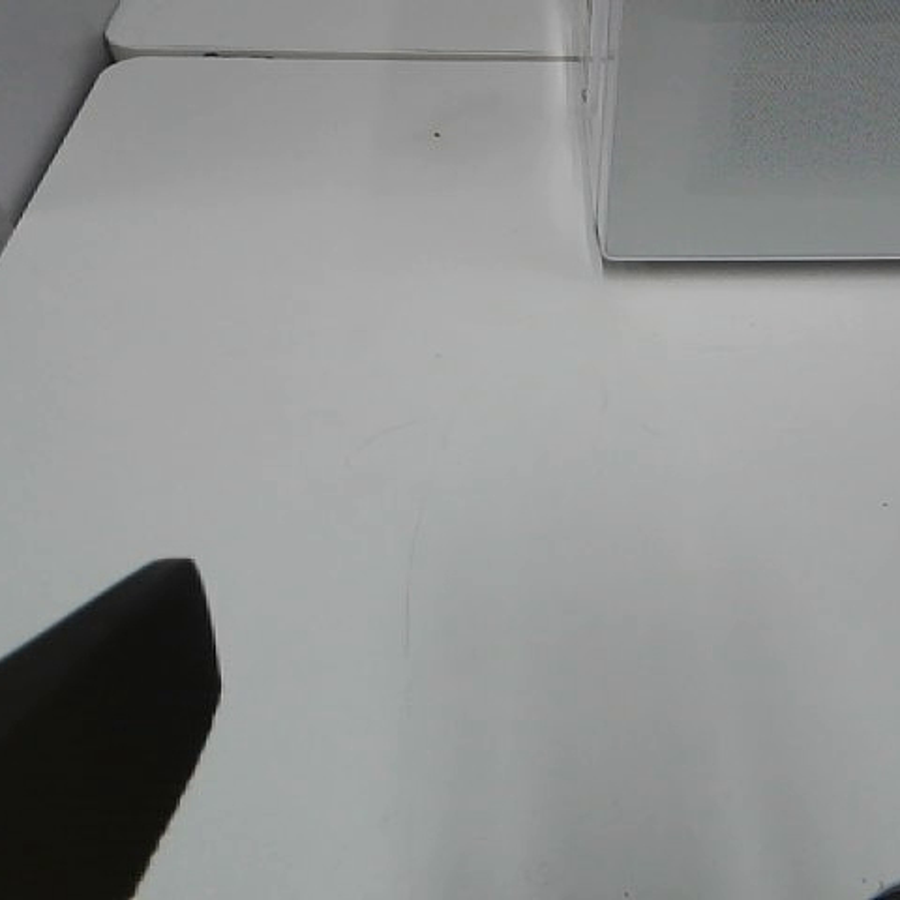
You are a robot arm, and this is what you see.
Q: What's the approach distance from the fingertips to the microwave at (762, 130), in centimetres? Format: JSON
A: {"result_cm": 38.6}
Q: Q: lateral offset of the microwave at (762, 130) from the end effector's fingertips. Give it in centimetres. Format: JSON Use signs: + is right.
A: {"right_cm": 10.1}
